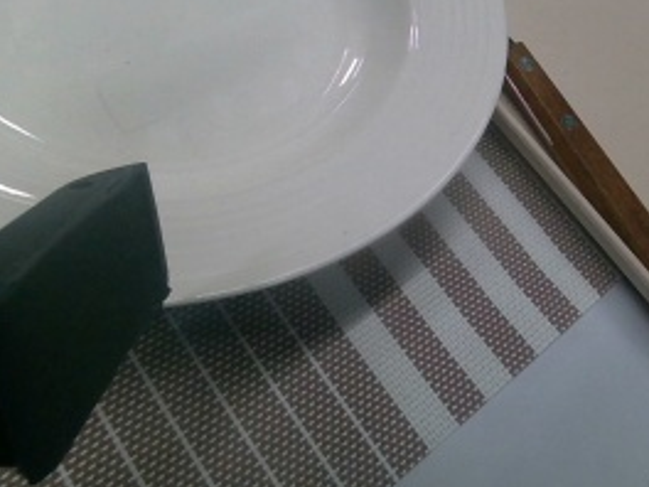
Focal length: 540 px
In this photo, does point column 618, row 65 lie less than 5.7in from the point the shot was taken from? no
Estimate the distance from the camera to the white plate at pixel column 180, row 72. Roughly is fine. 7in
Point column 593, row 11 or point column 615, row 227: which one is nearer the camera? point column 615, row 227
Depth reading at point column 428, row 264? Roughly is fine. 7in
Point column 192, row 402 or point column 40, row 340, farther from camera? point column 192, row 402
Give the depth of point column 178, row 375 relative to the camera. Roughly is fine. 6in
